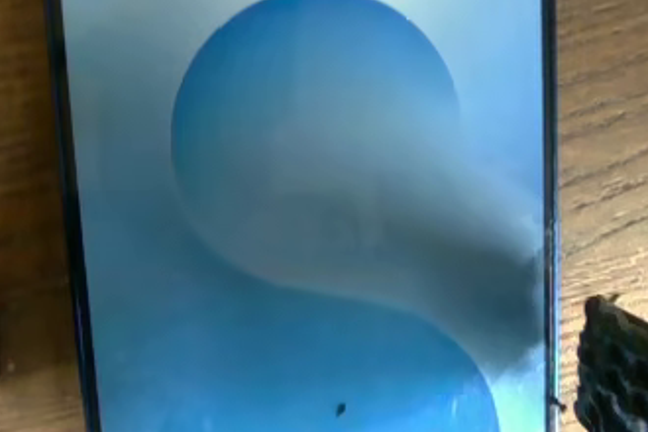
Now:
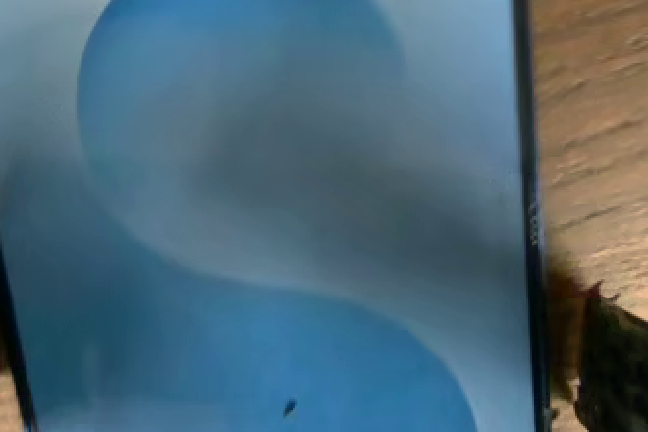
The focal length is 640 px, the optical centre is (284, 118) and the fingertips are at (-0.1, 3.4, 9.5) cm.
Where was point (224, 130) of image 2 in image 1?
[308, 156]
